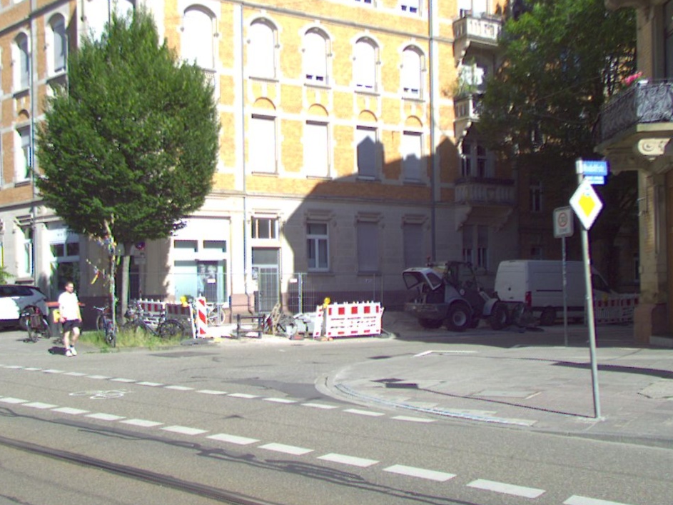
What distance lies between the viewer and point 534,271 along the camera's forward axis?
2940 cm

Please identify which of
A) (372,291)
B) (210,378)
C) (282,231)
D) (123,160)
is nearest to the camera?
(210,378)

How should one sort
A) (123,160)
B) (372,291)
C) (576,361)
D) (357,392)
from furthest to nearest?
(372,291)
(123,160)
(576,361)
(357,392)

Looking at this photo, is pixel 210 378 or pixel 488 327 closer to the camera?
pixel 210 378

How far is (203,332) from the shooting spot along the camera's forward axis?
20.2m

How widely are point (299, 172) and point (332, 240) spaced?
313 cm

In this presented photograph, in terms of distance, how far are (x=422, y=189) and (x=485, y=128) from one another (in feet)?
12.7

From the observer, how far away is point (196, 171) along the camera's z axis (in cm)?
2022

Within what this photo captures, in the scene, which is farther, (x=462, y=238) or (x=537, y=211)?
(x=537, y=211)

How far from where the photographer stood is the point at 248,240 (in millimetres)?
28457

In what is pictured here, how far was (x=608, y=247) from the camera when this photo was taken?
113ft

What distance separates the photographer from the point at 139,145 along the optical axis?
1929cm

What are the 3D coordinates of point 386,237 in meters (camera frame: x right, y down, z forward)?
(2.14, -0.63, 32.22)

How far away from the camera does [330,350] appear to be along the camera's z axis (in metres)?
17.8

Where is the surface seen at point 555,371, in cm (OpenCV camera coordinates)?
(351, 187, 1195)

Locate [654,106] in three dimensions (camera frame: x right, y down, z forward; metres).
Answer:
(6.35, -2.85, 15.35)

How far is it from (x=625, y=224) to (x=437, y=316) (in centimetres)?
1301

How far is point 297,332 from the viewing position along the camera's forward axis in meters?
23.7

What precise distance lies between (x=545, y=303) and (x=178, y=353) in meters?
17.4

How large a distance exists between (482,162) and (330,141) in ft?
30.4

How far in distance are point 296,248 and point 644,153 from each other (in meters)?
16.4

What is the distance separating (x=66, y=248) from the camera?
89.8 feet

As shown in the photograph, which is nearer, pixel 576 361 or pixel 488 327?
pixel 576 361
